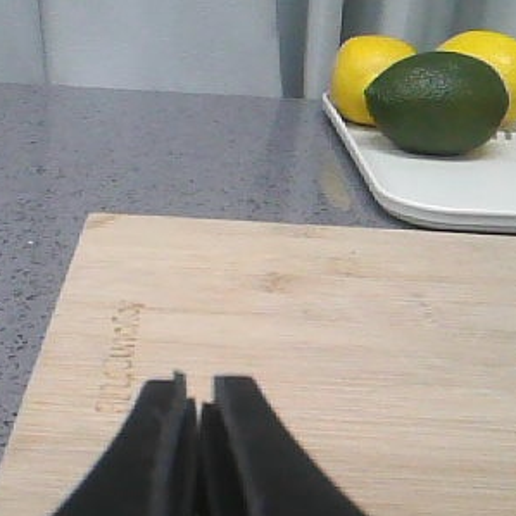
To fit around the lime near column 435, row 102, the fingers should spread 76 mm.
